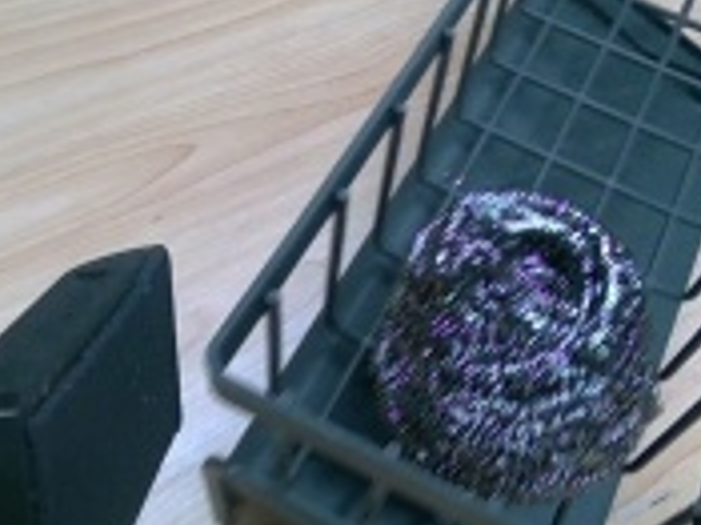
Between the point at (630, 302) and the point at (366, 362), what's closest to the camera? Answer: point at (630, 302)
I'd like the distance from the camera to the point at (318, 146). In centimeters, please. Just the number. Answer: 30.5
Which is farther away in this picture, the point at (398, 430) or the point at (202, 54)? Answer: point at (202, 54)
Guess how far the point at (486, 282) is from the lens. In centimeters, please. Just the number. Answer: 16.9
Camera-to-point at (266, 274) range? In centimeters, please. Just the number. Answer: 15.8
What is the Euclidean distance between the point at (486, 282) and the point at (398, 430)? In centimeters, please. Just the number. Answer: 3.7
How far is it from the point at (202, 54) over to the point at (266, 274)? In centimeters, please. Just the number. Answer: 18.7
